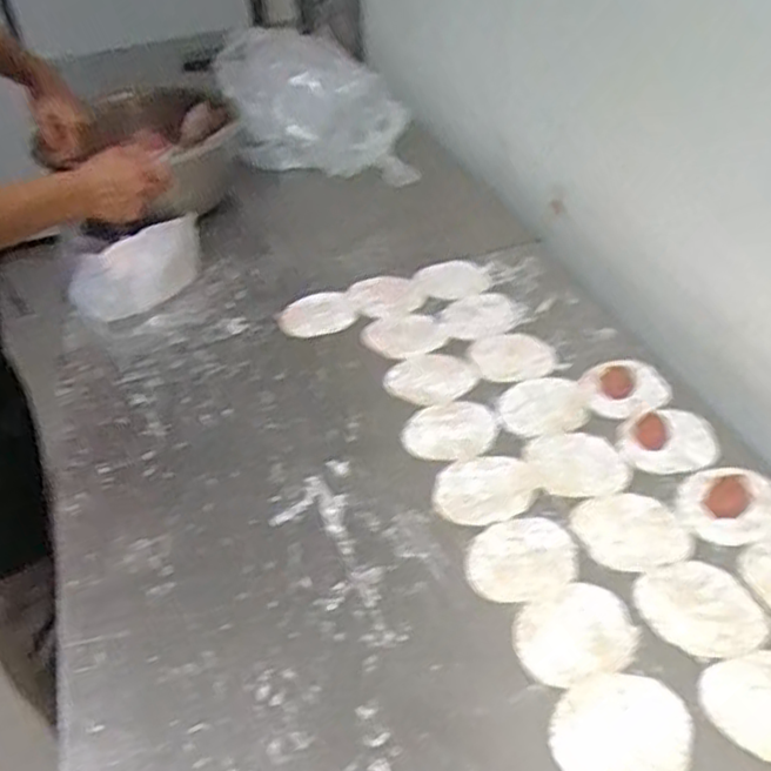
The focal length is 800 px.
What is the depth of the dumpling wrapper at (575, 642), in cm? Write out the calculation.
Endpoints: (515, 653), (630, 616)
Real span: about 8.9 cm
Span in pixels = sqrt((630 - 515)^2 + (653 - 616)^2) = 121 px
Distance = focal length * real span / span in pixels = 800 * 8.9 / 121 = 58.8 cm
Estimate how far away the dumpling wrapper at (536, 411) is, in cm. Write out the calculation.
Endpoints: (498, 415), (585, 399)
Real span: about 8.7 cm
Span in pixels = sqrt((585 - 498)^2 + (415 - 399)^2) = 88 px
Distance = focal length * real span / span in pixels = 800 * 8.7 / 88 = 79.1 cm
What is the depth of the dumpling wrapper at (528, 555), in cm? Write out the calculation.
Endpoints: (464, 562), (578, 561)
Real span: about 9.1 cm
Span in pixels = sqrt((578 - 464)^2 + (562 - 561)^2) = 114 px
Distance = focal length * real span / span in pixels = 800 * 9.1 / 114 = 63.9 cm
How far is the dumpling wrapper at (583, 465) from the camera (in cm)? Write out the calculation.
Endpoints: (528, 465), (628, 465)
Real span: about 8.9 cm
Span in pixels = 628 - 528 = 100 px
Distance = focal length * real span / span in pixels = 800 * 8.9 / 100 = 71.2 cm
